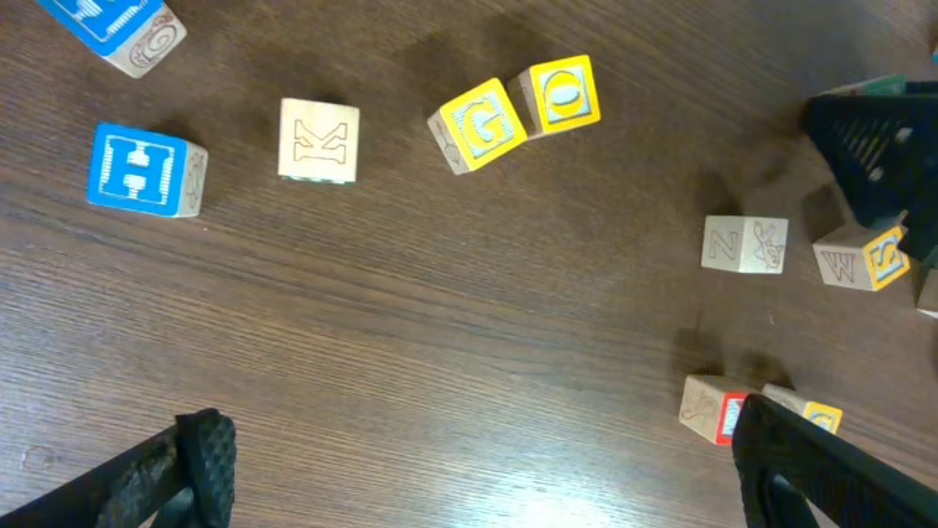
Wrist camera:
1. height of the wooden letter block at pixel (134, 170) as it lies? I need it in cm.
3.1
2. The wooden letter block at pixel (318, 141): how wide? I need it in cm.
2.9
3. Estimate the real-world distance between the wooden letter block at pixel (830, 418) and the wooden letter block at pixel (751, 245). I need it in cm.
12.4
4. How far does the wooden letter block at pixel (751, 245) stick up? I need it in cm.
3.1
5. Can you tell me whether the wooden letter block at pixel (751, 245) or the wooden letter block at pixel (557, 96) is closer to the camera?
wooden letter block at pixel (557, 96)
